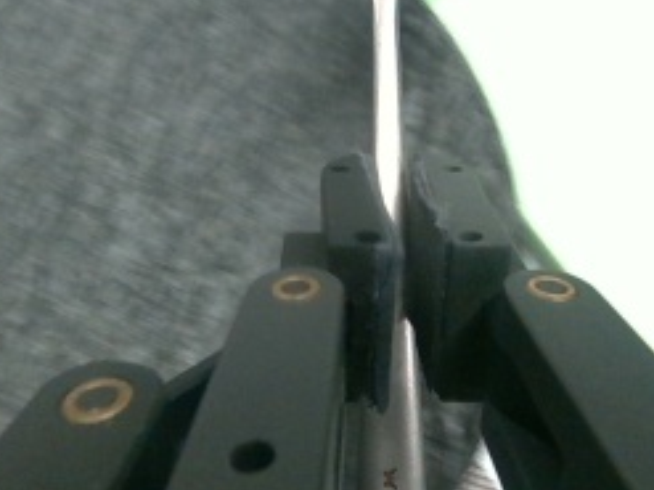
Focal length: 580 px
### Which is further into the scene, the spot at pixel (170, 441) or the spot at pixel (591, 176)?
The spot at pixel (591, 176).

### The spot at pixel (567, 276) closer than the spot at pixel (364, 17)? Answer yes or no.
Yes.

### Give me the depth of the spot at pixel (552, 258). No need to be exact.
Roughly 7 inches.

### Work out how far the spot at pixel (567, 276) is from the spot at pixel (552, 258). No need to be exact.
Roughly 4 inches.

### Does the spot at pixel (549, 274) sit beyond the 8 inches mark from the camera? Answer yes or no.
No.

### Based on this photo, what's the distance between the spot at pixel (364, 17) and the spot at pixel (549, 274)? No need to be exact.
Roughly 4 inches.

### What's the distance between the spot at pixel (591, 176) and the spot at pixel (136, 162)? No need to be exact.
Roughly 5 inches.

